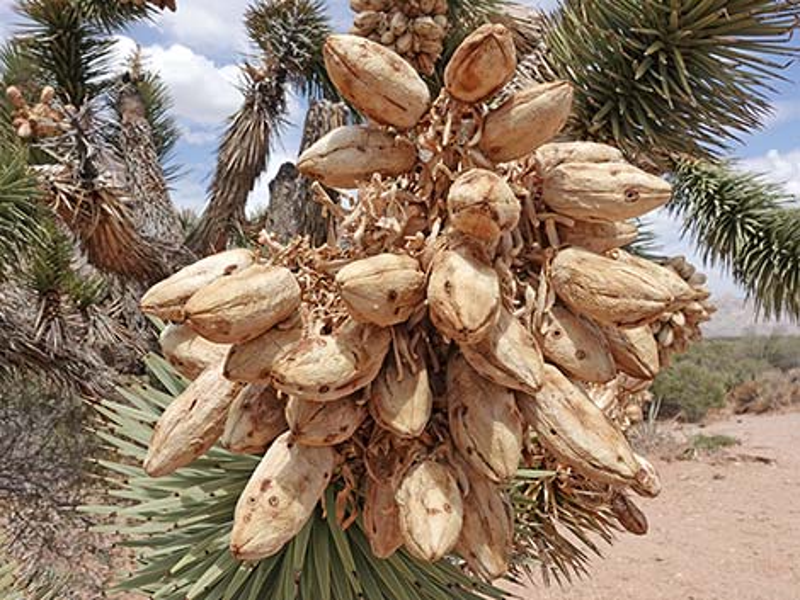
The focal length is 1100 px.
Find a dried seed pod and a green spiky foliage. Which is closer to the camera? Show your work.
Dried seed pod: at (611, 288), depth ≈ 59.7 cm
Green spiky foliage: at (205, 526), depth ≈ 66.6 cm
Compare the depths: 59.7 < 66.6
Closer: dried seed pod
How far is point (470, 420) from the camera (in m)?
0.59
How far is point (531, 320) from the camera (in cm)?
60.3
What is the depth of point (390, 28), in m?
0.79
